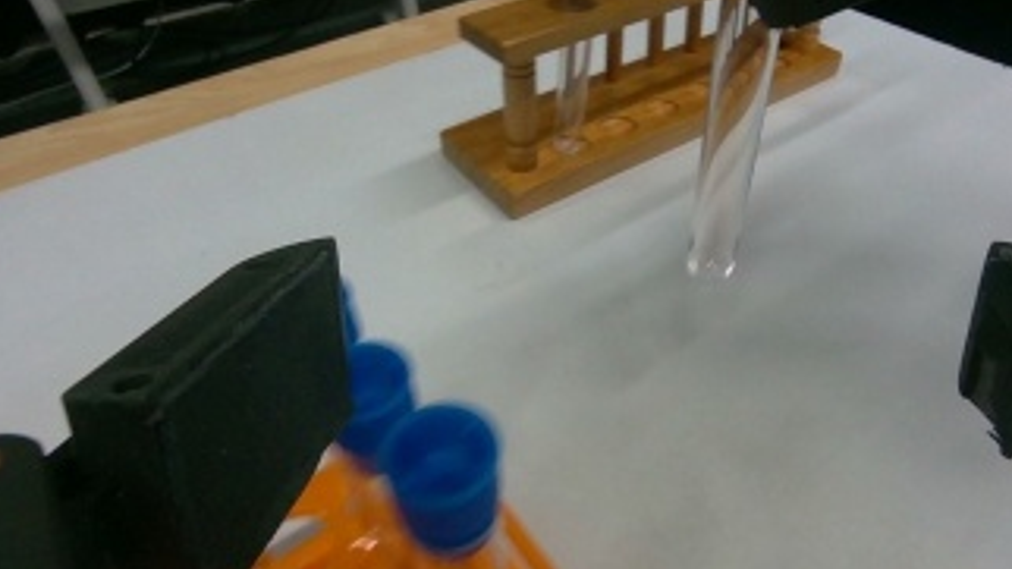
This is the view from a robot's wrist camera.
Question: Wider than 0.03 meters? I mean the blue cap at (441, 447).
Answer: Nope

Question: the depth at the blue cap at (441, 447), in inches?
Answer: 3.7 inches

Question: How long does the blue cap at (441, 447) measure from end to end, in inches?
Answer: 0.8 inches

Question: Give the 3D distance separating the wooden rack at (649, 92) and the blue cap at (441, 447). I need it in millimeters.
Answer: 309 millimeters

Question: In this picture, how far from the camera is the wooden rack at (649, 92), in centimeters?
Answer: 37.7 centimeters

